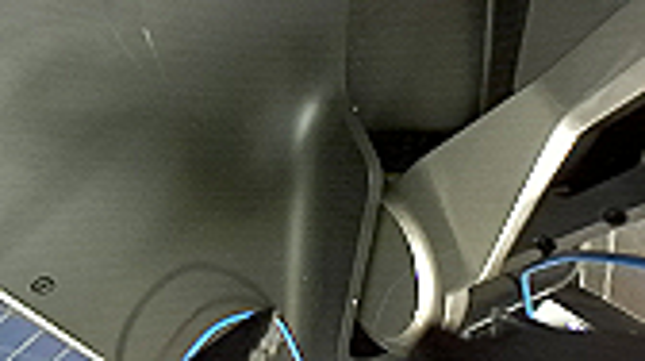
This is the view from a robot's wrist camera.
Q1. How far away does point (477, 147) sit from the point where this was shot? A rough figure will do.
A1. Approx. 0.18 m

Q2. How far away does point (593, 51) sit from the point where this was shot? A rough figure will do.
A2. Approx. 0.15 m

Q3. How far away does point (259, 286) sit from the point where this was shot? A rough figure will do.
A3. Approx. 0.23 m

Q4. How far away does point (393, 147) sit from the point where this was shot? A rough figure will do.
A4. Approx. 0.31 m

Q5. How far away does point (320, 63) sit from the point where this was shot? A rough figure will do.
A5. Approx. 0.22 m

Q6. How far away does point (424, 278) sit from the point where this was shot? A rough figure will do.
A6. Approx. 0.20 m

